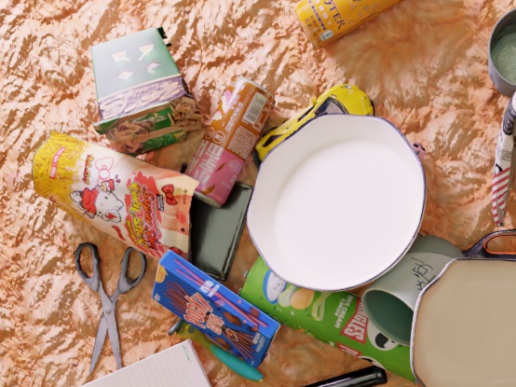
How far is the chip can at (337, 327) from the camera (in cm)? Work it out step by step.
Edges: (245, 277), (408, 349)
Actual size across the view ≈ 21.0 cm
Size in the image = √((408 - 245)² + (349 - 277)²) = 178 px
Focal length ≈ 850 px
Distance = focal length · actual size / size in the image = 850 · 21.0 / 178 = 100.3 cm
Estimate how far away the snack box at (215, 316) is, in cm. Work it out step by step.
Edges: (157, 270), (269, 346)
Actual size across the view ≈ 16.0 cm
Size in the image = √((269 - 157)² + (346 - 270)²) = 135 px
Distance = focal length · actual size / size in the image = 850 · 16.0 / 135 = 100.7 cm
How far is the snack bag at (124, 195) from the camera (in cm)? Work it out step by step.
Edges: (32, 170), (190, 223)
Actual size across the view ≈ 19.7 cm
Size in the image = √((190 - 32)² + (223 - 170)²) = 167 px
Distance = focal length · actual size / size in the image = 850 · 19.7 / 167 = 100.3 cm
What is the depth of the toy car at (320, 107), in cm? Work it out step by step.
Edges: (253, 153), (372, 101)
Actual size across the view ≈ 15.3 cm
Size in the image = √((372 - 253)² + (153 - 101)²) = 130 px
Distance = focal length · actual size / size in the image = 850 · 15.3 / 130 = 100.0 cm
